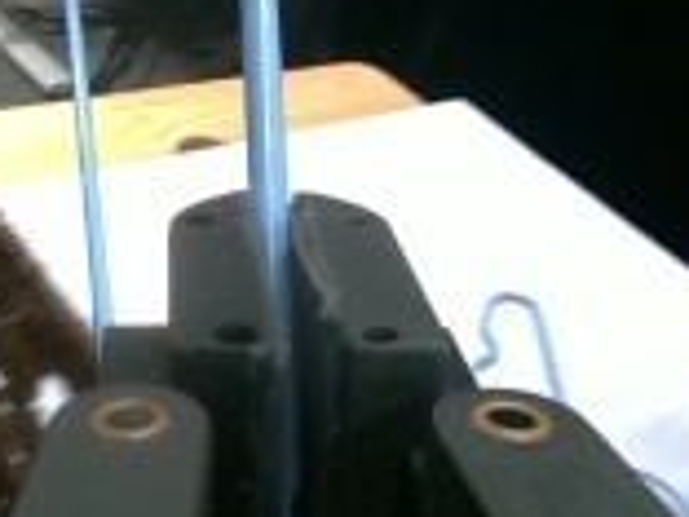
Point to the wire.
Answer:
(276, 276)

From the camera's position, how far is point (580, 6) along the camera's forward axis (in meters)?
1.447

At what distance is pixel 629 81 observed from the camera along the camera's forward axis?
1.403 m

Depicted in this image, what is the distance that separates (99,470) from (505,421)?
0.035m

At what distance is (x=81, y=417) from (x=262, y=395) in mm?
18

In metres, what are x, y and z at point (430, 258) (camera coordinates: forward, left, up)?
(0.603, -0.050, -0.002)

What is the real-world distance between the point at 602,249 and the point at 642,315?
6.7 centimetres

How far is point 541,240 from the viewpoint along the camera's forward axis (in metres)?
0.671

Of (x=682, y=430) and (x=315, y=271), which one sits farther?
(x=682, y=430)

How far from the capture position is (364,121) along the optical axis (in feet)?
2.364

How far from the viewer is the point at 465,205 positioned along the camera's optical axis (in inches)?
26.46

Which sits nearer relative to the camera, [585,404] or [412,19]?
[585,404]

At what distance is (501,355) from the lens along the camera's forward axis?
21.59 inches

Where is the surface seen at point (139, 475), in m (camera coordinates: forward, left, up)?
(0.070, 0.015, -0.016)

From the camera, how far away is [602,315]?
624 mm

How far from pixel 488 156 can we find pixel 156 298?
1.147 feet

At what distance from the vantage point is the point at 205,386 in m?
0.087

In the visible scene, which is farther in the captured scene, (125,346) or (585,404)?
(585,404)
